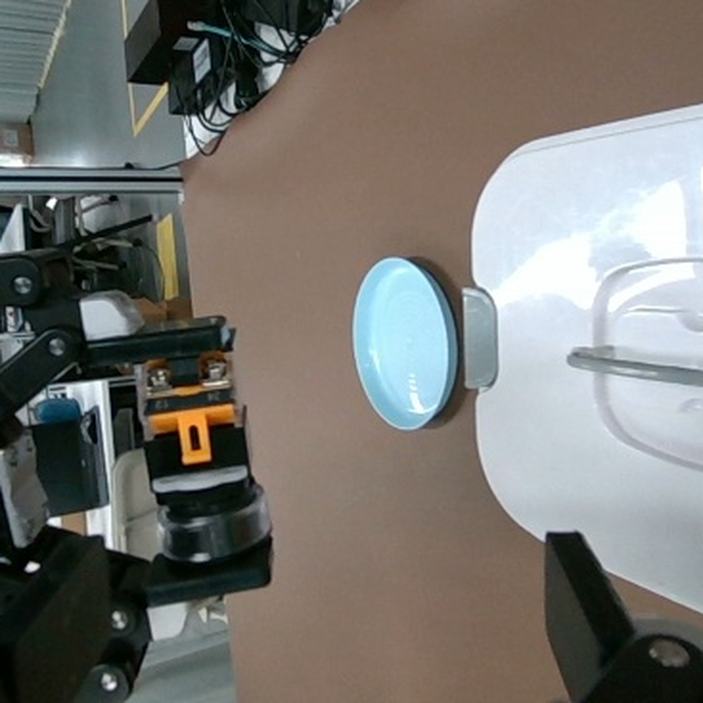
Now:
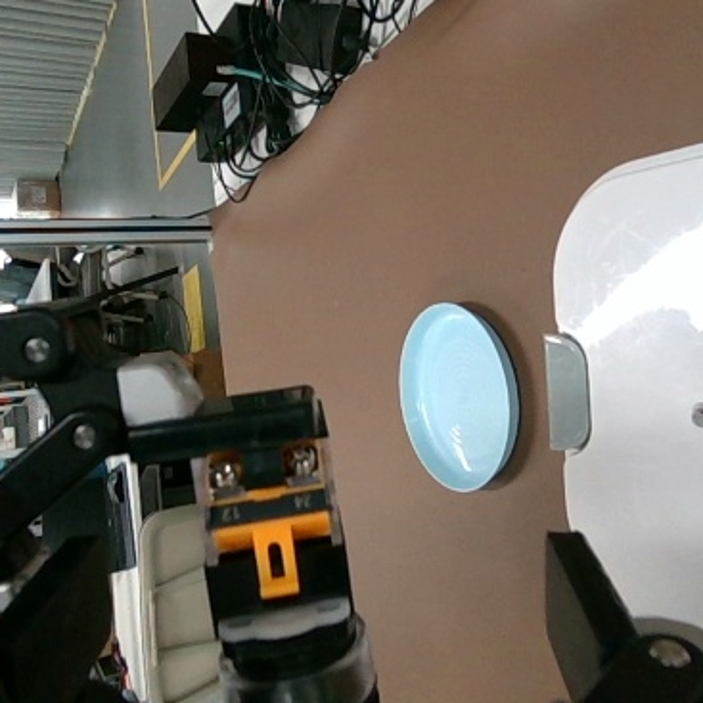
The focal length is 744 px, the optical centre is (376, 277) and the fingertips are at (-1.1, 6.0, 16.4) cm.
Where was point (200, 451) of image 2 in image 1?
[139, 359]
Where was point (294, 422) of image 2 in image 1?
[205, 338]
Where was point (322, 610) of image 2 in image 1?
[227, 472]
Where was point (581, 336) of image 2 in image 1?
[493, 290]
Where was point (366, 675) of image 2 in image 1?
[263, 523]
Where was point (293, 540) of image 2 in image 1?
[207, 424]
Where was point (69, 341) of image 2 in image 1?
[45, 280]
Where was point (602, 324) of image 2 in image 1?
[510, 280]
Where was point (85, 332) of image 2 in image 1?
[56, 273]
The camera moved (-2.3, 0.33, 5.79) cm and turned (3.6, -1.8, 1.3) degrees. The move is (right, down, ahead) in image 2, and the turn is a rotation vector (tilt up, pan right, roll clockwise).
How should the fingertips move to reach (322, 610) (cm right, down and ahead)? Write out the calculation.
Match in image 1: (227, 472)
Lens distortion: small
Corrected for the turn = (227, 472) rotated by (-3.6, 1.8, -1.3) degrees = (254, 525)
Disparity in y = 525 − 610 = -85 px
Pixels from centre = 525 − 277 = 248 px
Depth = (focal length × move down − pixels from centre × move ahead) / disparity = (744 × 0.33 − 248 × 5.79) / (-85) = (245.52 − 1435.92) / (-85) = -1190.4 / (-85) = 14.0 cm
Right of the camera = (x − centre x) × depth / focal length = (322 − 376) × 14.0 / 744 = -1.0 cm
Down from the camera = (y − centre y) × depth / focal length = (610 − 277) × 14.0 / 744 = 6.3 cm
From the fingertips = (right, down, depth) − fingertips = (-1.0, 6.3, 14.0) − (-1.1, 6.0, 16.4) = (0.1, 0.3, -2.4) cm
Between the fingers? yes
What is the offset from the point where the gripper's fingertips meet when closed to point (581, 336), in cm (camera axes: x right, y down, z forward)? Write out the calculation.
Match in image 1: (493, 290)
Lens distortion: small
Corrected for the turn = (493, 290) rotated by (-3.6, 1.8, -1.3) degrees = (518, 334)
Disparity in x = 518 − 581 = -63 px
Pixels from centre = 518 − 376 = 142 px
Depth = (focal length × move right − pixels from centre × move ahead) / disparity = (744 × (-2.3) − 142 × 5.79) / (-63) = (-1711.2 − 822.18) / (-63) = -2533.38 / (-63) = 40.2 cm
Right of the camera = (x − centre x) × depth / focal length = (581 − 376) × 40.2 / 744 = 11.1 cm
Down from the camera = (y − centre y) × depth / focal length = (336 − 277) × 40.2 / 744 = 3.2 cm
From the fingertips = (right, down, depth) − fingertips = (11.1, 3.2, 40.2) − (-1.1, 6.0, 16.4) = (12.2, -2.8, 23.8) cm
Between the fingers? no
